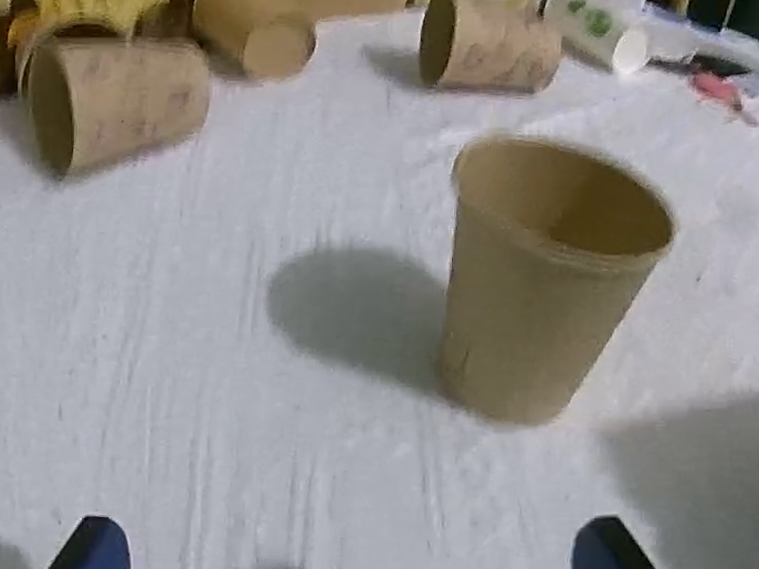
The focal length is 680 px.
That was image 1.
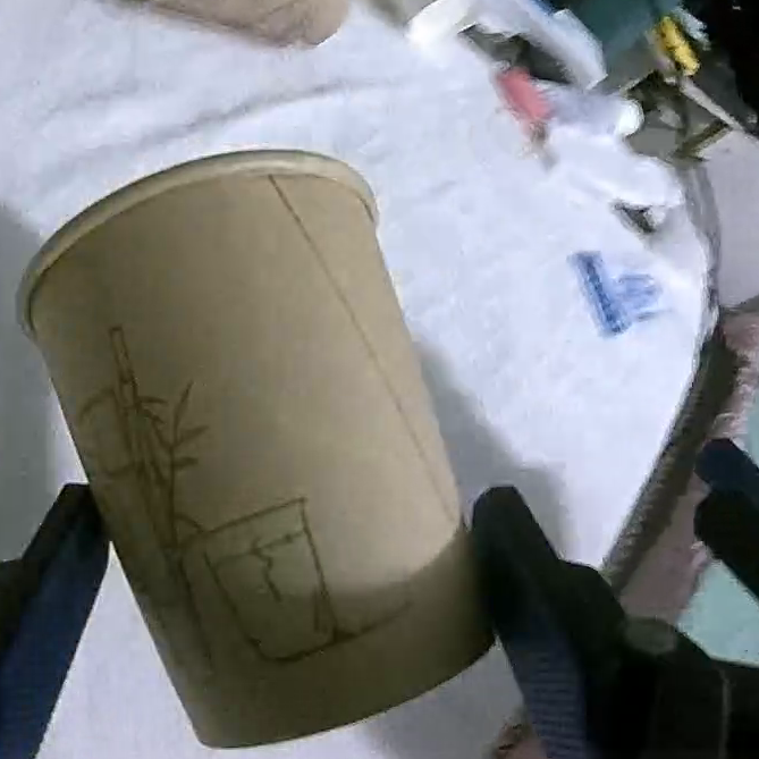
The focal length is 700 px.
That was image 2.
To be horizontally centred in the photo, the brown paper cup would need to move right.
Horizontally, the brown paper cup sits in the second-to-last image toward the right.
